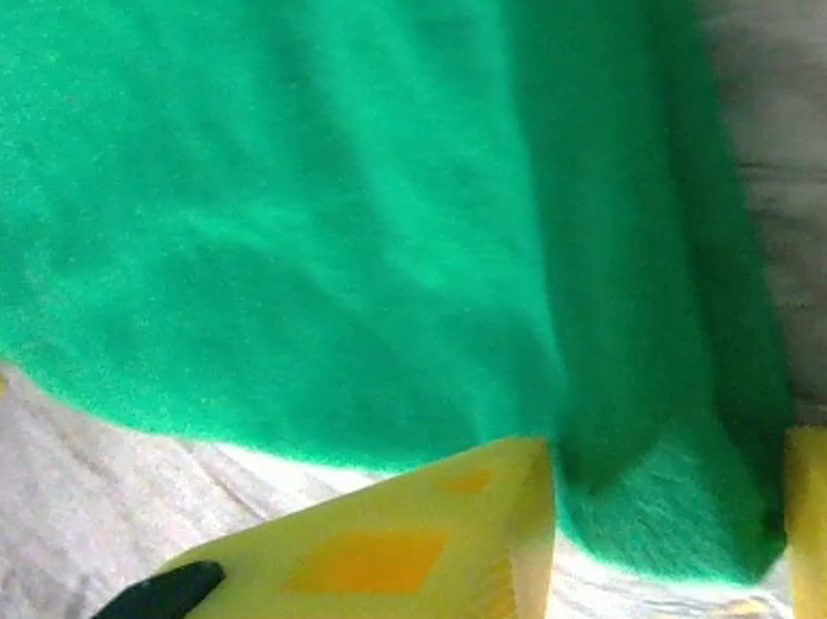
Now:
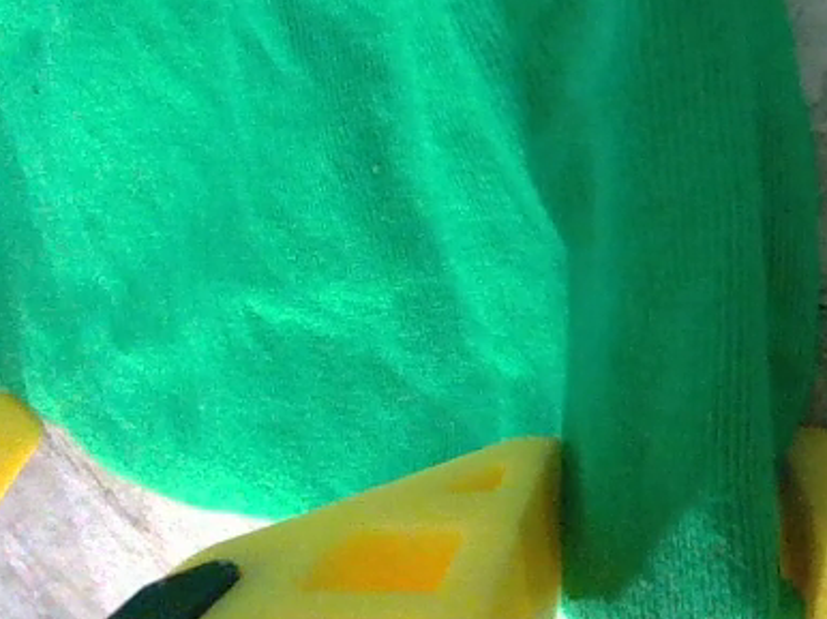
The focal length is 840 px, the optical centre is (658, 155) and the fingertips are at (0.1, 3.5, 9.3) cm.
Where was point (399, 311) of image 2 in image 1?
[320, 228]
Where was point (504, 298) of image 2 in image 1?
[418, 209]
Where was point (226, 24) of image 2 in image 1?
out of view
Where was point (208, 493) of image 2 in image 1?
[147, 413]
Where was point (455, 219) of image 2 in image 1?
[371, 133]
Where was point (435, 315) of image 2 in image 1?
[355, 231]
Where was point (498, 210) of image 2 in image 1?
[402, 118]
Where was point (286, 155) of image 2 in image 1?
[212, 69]
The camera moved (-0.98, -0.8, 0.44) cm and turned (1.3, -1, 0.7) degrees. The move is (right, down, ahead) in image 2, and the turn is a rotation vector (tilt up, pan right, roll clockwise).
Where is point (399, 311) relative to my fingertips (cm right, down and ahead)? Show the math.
In image 1: (320, 228)
Lens distortion: small
Without the rotation = (320, 228) rotated by (-1.3, 1, -0.7) degrees = (337, 251)
Parallax in x = 337 - 399 = -62 px
Pixels from centre = 337 - 658 = -321 px
Depth = (focal length · move right - pixels from centre · move ahead) / parallax = (840 · (-0.98) - (-321) · 0.44) / (-62) = (-823.2 - (-141.24)) / (-62) = -681.96 / (-62) = 11.0 cm
Right of the camera = (x - centre x) · depth / focal length = (399 - 658) · 11.0 / 840 = -3.4 cm
Down from the camera = (y - centre y) · depth / focal length = (311 - 155) · 11.0 / 840 = 2.0 cm
Offset = (right, down, depth) - fingertips = (-3.4, 2.0, 11.0) - (0.1, 3.5, 9.3) = (-3.5, -1.5, 1.7) cm
If I closed now, would that point be between the fingertips? no
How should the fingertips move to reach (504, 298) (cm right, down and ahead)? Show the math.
In image 1: (418, 209)
Lens distortion: small
Without the rotation = (418, 209) rotated by (-1.3, 1, -0.7) degrees = (434, 231)
Parallax in x = 434 - 504 = -70 px
Pixels from centre = 434 - 658 = -224 px
Depth = (focal length · move right - pixels from centre · move ahead) / parallax = (840 · (-0.98) - (-224) · 0.44) / (-70) = (-823.2 - (-98.56)) / (-70) = -724.64 / (-70) = 10.4 cm
Right of the camera = (x - centre x) · depth / focal length = (504 - 658) · 10.4 / 840 = -1.9 cm
Down from the camera = (y - centre y) · depth / focal length = (298 - 155) · 10.4 / 840 = 1.8 cm
Offset = (right, down, depth) - fingertips = (-1.9, 1.8, 10.4) - (0.1, 3.5, 9.3) = (-2.0, -1.7, 1.1) cm
If I closed now, would that point be between the fingertips? no
